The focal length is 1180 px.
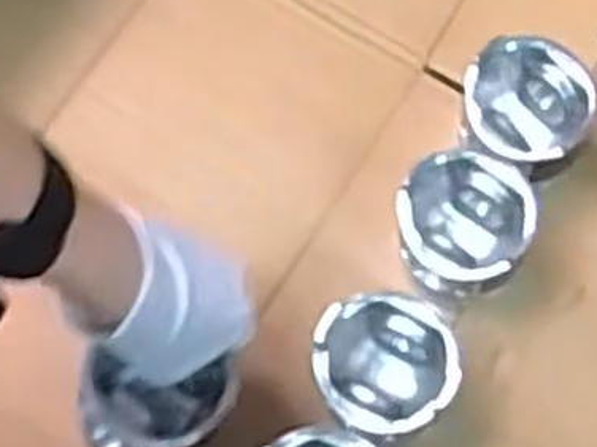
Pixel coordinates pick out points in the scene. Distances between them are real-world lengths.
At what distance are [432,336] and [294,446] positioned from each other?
104mm

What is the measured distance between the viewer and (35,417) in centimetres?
76.1

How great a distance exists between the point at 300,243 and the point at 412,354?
10.9 centimetres

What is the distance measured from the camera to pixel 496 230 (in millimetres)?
738

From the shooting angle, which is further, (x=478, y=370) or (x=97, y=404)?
(x=478, y=370)

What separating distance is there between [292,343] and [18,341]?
175 mm

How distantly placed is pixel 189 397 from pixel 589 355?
254 millimetres

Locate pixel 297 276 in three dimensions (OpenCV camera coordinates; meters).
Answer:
(0.000, 0.035, 0.773)

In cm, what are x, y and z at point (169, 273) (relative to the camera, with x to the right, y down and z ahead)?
(-6.1, 2.4, 57.0)

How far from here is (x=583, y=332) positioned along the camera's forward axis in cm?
74.4

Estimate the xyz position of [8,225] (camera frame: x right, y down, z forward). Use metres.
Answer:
(-0.117, 0.001, 0.487)

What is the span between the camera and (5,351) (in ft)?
2.53

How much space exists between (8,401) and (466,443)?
11.40 inches

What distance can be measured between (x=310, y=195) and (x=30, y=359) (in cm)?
20.7

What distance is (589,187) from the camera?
767 mm

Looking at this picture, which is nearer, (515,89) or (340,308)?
(340,308)

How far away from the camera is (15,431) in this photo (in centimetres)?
75.7

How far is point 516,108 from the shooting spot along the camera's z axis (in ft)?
2.57

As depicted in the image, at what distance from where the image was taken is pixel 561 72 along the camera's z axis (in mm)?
728

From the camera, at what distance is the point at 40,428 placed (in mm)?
759
